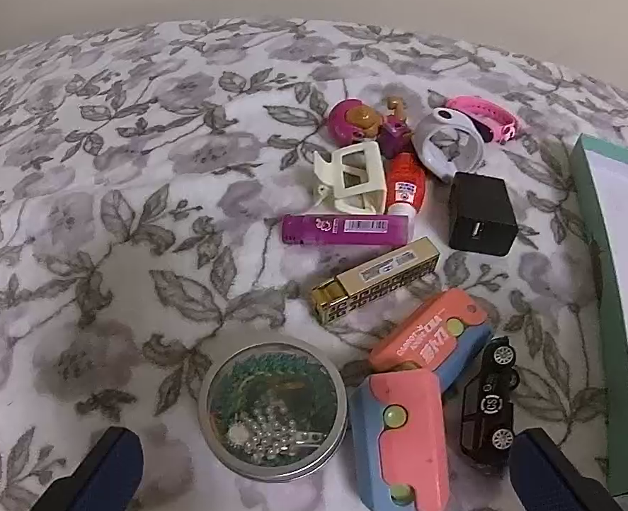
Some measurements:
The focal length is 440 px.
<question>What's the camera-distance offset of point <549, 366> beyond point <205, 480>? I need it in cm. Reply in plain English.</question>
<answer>About 3.4 centimetres further away.</answer>
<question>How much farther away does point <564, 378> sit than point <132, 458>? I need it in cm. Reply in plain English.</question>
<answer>Roughly 12.5 centimetres farther from the camera.</answer>
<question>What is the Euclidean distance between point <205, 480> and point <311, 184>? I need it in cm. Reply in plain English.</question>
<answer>Approximately 21.2 centimetres.</answer>
